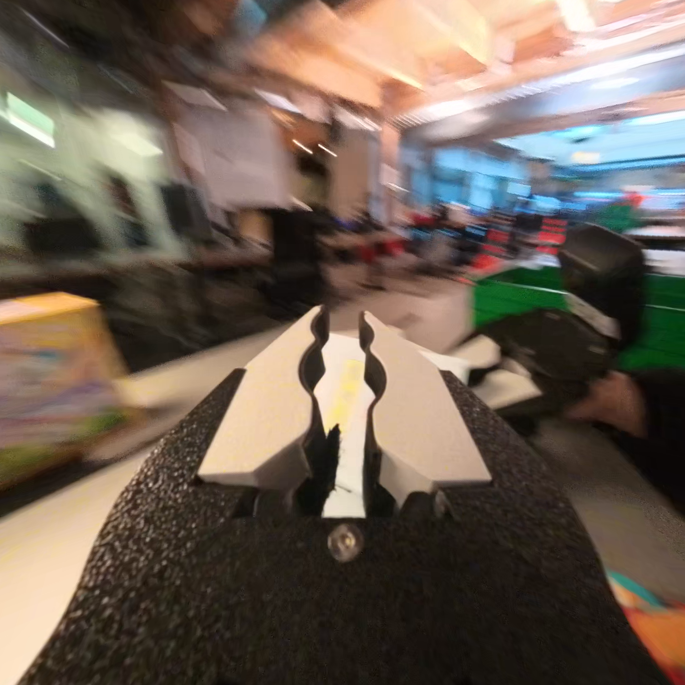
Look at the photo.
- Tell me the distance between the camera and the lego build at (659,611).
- The lego build at (659,611) lies at roughly 0.14 metres from the camera.
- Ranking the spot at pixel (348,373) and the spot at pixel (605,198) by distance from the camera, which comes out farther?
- Between the spot at pixel (348,373) and the spot at pixel (605,198), the greater distance from the camera belongs to the spot at pixel (605,198).
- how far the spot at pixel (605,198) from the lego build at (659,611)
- Straight-line distance, the spot at pixel (605,198) to the lego build at (659,611): 5.89 metres.
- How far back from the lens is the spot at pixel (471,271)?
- In this image, the depth of the spot at pixel (471,271) is roughly 4.13 metres.
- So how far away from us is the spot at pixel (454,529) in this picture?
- The distance between the lens and the spot at pixel (454,529) is 0.05 metres.
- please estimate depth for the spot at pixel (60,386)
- From the lens, the spot at pixel (60,386) is about 0.26 metres away.
